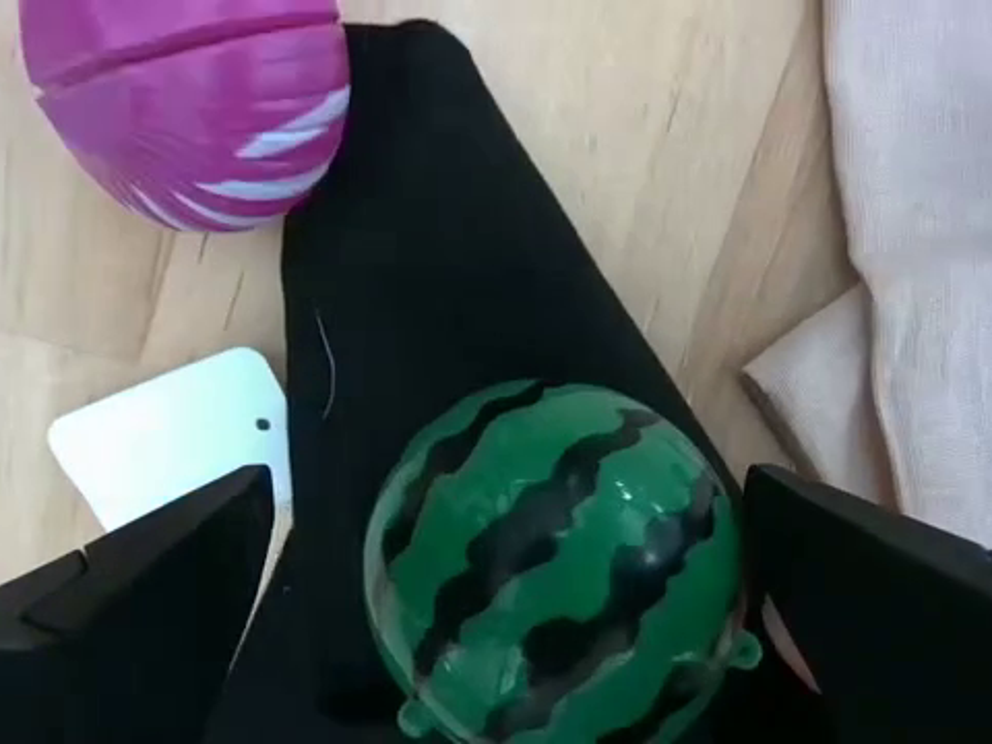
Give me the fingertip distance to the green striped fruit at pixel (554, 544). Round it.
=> About 2 cm straight-line.
